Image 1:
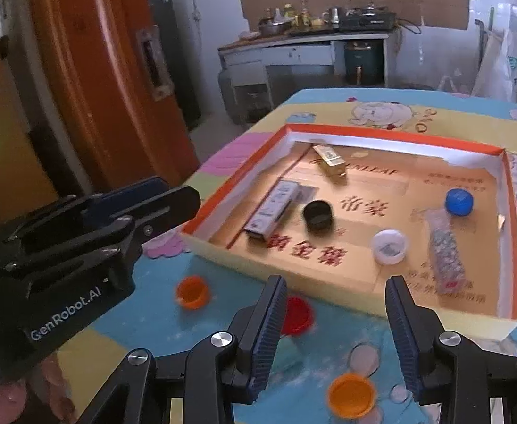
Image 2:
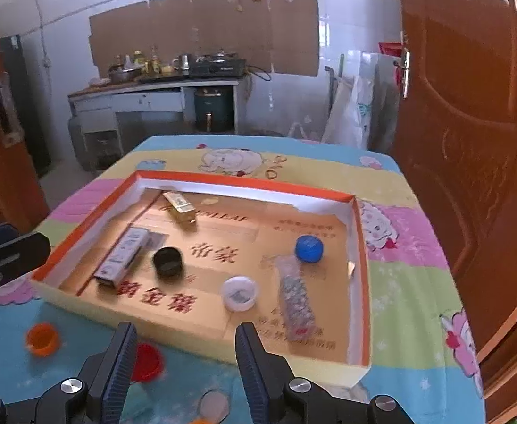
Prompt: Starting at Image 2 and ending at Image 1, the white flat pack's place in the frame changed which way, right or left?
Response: Right

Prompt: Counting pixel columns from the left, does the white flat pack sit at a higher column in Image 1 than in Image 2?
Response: Yes

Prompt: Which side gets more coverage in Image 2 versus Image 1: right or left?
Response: Right

